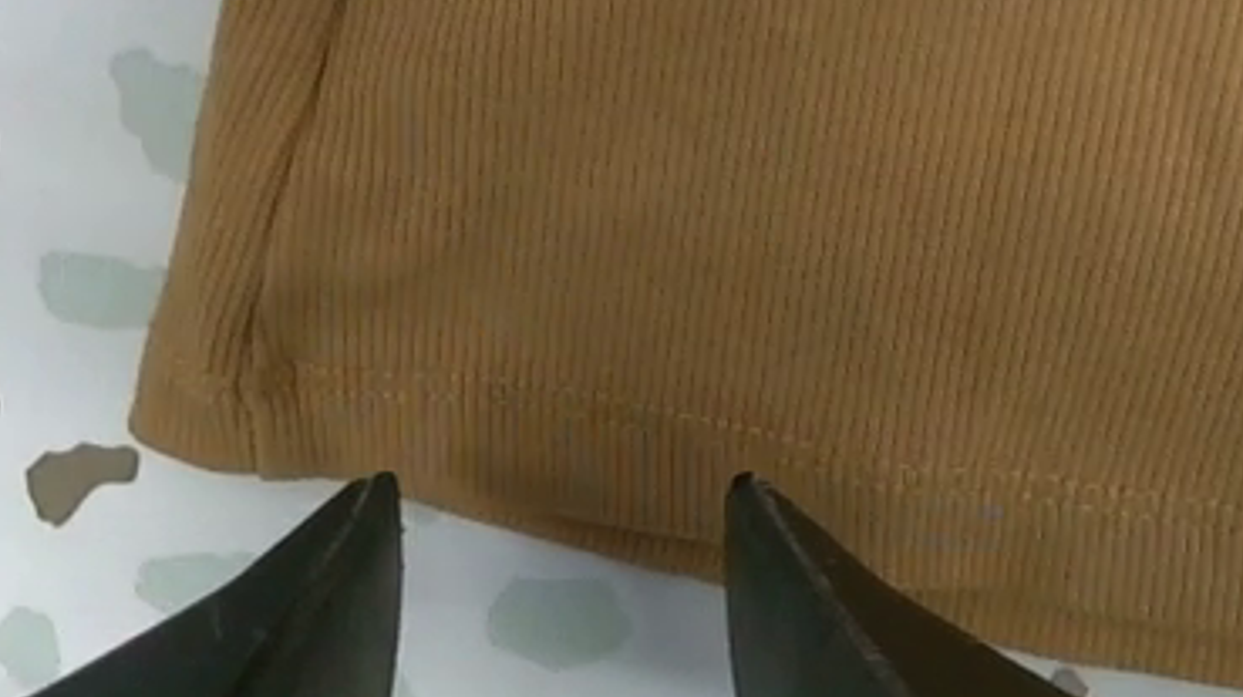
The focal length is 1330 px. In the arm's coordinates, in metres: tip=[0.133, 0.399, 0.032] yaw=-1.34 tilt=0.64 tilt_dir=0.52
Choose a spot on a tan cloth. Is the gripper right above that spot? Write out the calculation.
Tan cloth: at (954, 31)
Going straight down, the gripper lands at: (592, 460)
Error right in the picture ≈ 0.040 m
Error up in the picture ≈ 0.053 m
Picture right, in the arm's axes = (cos(yaw), sin(yaw)) = (cos(-1.34), sin(-1.34)) = (0.229, -0.973)
Picture up, in the arm's axes = (-sin(yaw), cos(yaw)) = (0.973, 0.229)
Move = error right × picture right + error up × picture up = 0.040 × (0.229, -0.973) + 0.053 × (0.973, 0.229) = (0.061, -0.027) m
Goal = tip + move = (0.133, 0.399) + (0.061, -0.027) = (0.194, 0.372) m
Distance to move = √(0.061² + (-0.027)²) = 0.067 m
Lined up (within 0.02 m)? 0.067 ≥ 0.02, so no
